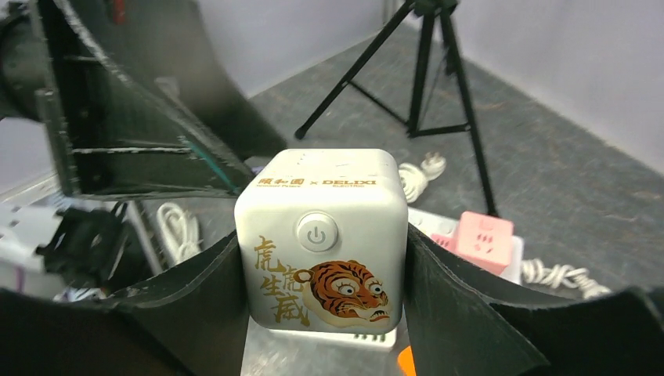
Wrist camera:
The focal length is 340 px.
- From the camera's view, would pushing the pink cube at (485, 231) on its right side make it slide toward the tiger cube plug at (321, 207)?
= yes
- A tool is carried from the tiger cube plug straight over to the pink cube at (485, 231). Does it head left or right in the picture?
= right
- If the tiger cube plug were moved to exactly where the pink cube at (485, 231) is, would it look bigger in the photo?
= no
